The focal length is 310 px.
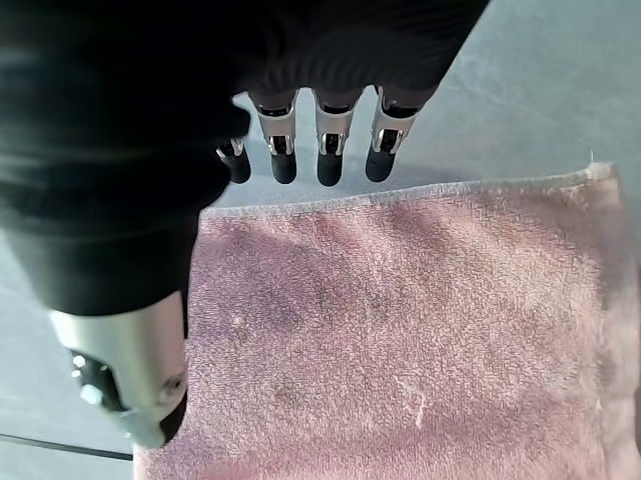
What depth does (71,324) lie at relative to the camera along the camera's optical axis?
62 millimetres

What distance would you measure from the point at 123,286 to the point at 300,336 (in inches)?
7.36

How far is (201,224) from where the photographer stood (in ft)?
0.803

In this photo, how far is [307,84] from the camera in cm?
9.1

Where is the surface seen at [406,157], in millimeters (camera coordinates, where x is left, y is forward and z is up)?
(-87, 266, 82)

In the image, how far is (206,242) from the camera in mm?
244

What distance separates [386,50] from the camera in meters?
0.083

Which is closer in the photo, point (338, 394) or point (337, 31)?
point (337, 31)

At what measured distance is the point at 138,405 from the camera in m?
0.072

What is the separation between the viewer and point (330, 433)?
22.6 cm

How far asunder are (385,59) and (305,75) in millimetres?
22

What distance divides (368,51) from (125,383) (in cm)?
9.9

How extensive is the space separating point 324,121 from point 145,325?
126 mm

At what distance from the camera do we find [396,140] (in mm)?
155

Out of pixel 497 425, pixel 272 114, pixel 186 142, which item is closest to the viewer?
pixel 186 142

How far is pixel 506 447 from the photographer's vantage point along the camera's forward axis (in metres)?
0.216

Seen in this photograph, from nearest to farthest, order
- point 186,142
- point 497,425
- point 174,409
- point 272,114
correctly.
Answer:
point 186,142 < point 174,409 < point 272,114 < point 497,425

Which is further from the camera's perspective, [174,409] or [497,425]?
[497,425]

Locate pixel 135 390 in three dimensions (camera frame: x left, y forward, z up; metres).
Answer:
(0.037, 0.069, -0.030)

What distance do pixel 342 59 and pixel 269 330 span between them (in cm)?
18.9

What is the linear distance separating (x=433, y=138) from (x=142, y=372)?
0.270 metres

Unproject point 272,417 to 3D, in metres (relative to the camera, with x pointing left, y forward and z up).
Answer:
(0.022, 0.229, -0.119)

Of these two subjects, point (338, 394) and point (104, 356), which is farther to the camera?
point (338, 394)
